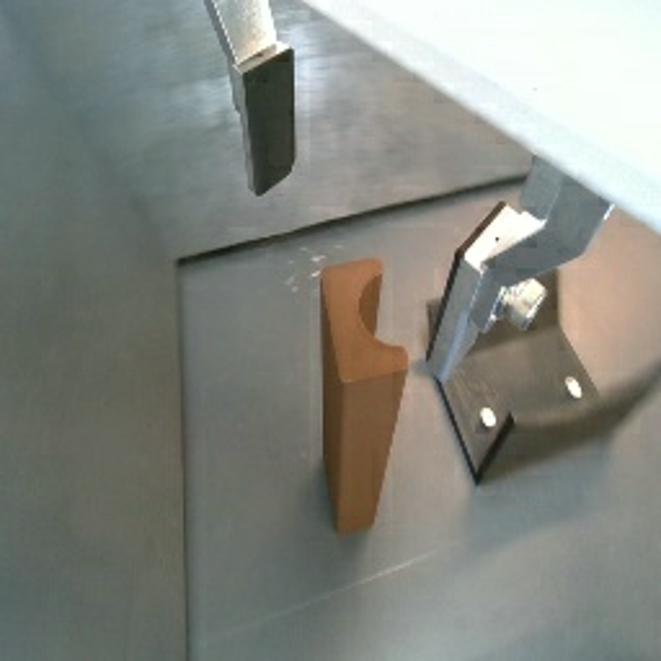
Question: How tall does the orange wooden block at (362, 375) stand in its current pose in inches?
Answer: 6

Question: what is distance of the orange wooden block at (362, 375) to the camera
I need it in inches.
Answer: 6

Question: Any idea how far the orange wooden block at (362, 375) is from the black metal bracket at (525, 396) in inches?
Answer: 9

